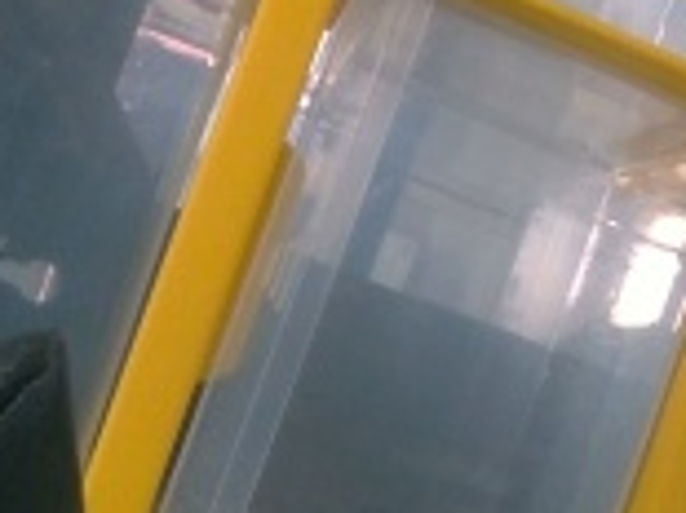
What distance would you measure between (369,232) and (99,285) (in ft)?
0.154

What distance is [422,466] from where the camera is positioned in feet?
0.566

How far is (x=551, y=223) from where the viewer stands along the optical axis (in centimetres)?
17.5

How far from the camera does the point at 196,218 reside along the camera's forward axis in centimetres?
15.8

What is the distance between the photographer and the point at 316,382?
168 mm

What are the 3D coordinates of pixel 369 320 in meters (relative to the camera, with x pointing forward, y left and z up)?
(0.170, -0.005, -0.012)

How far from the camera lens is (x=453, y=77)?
17.2 centimetres

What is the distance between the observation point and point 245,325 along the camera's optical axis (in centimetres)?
15.9

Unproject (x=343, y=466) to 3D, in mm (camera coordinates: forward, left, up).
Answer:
(170, 0, -38)

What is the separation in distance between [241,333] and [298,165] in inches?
1.16

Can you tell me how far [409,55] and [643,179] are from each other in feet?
0.165

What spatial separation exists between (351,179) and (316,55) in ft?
0.070

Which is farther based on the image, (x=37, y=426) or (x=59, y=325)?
(x=59, y=325)

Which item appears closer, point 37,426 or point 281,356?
point 37,426

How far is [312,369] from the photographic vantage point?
168 mm

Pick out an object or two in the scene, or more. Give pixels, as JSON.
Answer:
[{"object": "clear drawers", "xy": [444, 338]}]

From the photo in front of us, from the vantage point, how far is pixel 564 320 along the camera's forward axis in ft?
0.576
